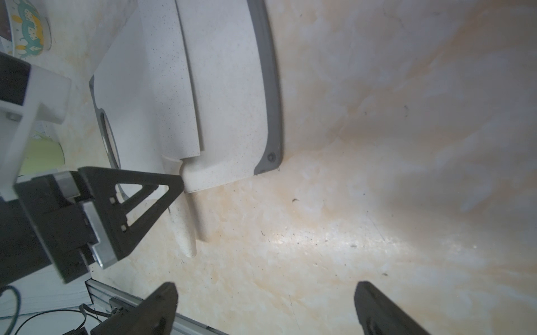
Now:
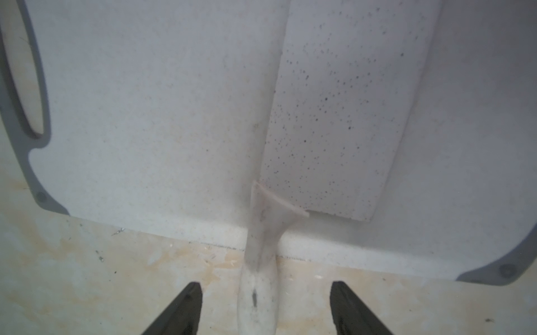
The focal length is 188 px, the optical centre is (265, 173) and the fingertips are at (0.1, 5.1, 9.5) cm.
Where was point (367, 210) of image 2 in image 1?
[200, 148]
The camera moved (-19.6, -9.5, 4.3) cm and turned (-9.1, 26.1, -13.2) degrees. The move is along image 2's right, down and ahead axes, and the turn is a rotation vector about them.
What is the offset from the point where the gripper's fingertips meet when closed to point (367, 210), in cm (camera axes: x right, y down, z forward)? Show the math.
Same point in image 1: (200, 148)
Lens distortion: small
Without the rotation = (200, 148) rotated by (9.1, -26.1, 13.2) degrees = (86, 70)
Disparity in x = 86 − 367 = -281 px
Pixels from centre = 86 − 265 = -179 px
Depth = (focal length × move right − pixels from centre × move ahead) / disparity = (188 × (-19.6) − (-179) × 4.3) / (-281) = (-3684.8 − (-769.7)) / (-281) = -2915.1 / (-281) = 10.4 cm
Right of the camera ≈ 5.6 cm
Down from the camera ≈ 1.9 cm
Offset = (right, down, depth) − fingertips = (5.6, 1.9, 10.4) − (0.1, 5.1, 9.5) = (5.5, -3.2, 0.9) cm
Would the fingertips close on that exact spot? no
